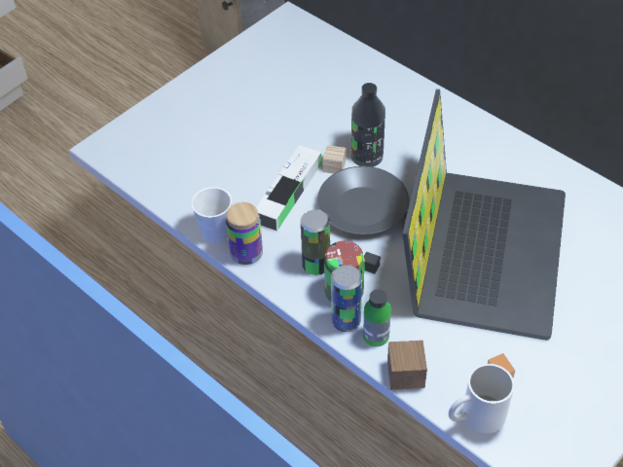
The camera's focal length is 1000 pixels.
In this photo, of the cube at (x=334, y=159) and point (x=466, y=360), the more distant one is the cube at (x=334, y=159).
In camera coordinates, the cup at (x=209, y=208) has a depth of 1.92 m.
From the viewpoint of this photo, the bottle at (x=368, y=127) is 1.95 m away.
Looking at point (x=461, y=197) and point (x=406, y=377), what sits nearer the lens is point (x=406, y=377).
